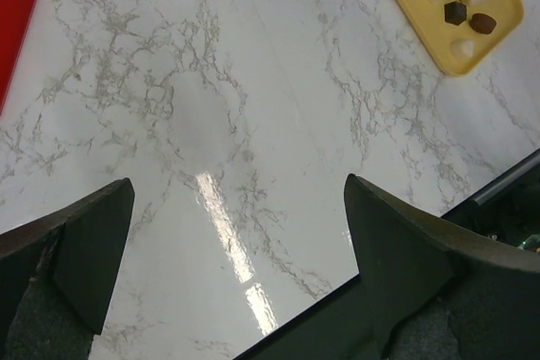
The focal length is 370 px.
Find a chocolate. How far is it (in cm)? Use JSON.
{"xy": [484, 24], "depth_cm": 51.9}
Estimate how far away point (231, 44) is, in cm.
39.5
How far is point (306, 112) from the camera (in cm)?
41.5
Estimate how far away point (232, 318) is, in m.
0.352
